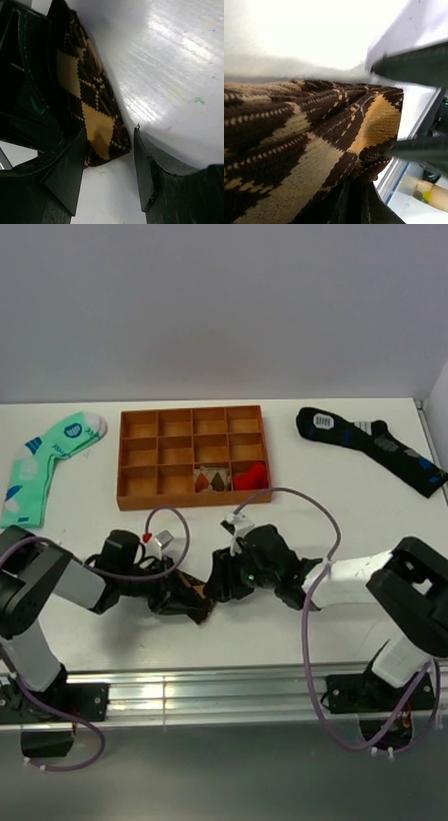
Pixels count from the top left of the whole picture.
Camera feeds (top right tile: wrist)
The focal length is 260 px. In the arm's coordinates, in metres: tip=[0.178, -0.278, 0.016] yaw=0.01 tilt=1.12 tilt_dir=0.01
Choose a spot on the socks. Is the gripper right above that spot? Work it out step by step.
Socks: pixel (274, 150)
Spot straight below the gripper: (336, 174)
Error right in the picture ≈ -0.042 m
Error up in the picture ≈ 0.076 m
Picture right, in the arm's axes = (cos(yaw), sin(yaw)) = (cos(0.01), sin(0.01)) = (1.000, 0.010)
Picture up, in the arm's axes = (-sin(yaw), cos(yaw)) = (-0.010, 1.000)
Move = error right × picture right + error up × picture up = -0.042 × (1.000, 0.010) + 0.076 × (-0.010, 1.000) = (-0.043, 0.076) m
Goal = tip + move = (0.178, -0.278) + (-0.043, 0.076) = (0.135, -0.202) m
Distance to move = √((-0.043)² + 0.076²) = 0.087 m
Lined up (within 0.02 m)? 0.087 ≥ 0.02, so no
